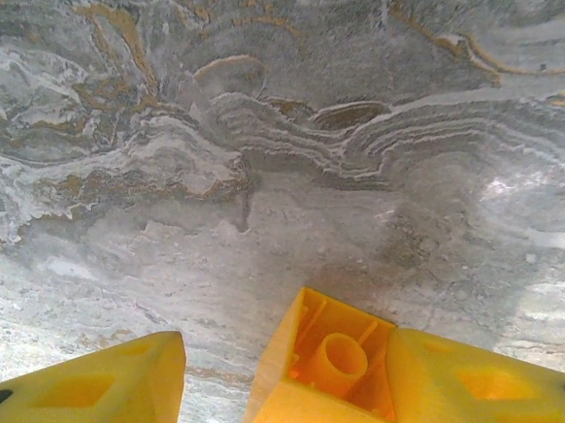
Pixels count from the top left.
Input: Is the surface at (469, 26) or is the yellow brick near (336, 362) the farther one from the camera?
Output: The yellow brick near (336, 362) is more distant.
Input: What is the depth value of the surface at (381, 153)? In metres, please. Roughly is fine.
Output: Roughly 0.09 metres.
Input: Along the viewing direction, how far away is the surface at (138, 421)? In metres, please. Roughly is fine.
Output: Close to 0.07 metres.
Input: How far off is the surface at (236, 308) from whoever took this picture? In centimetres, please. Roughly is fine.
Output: Roughly 12 centimetres from the viewpoint.
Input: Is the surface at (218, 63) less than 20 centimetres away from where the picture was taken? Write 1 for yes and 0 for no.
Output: 1
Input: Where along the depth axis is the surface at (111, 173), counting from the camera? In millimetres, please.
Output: Roughly 105 millimetres from the viewpoint.
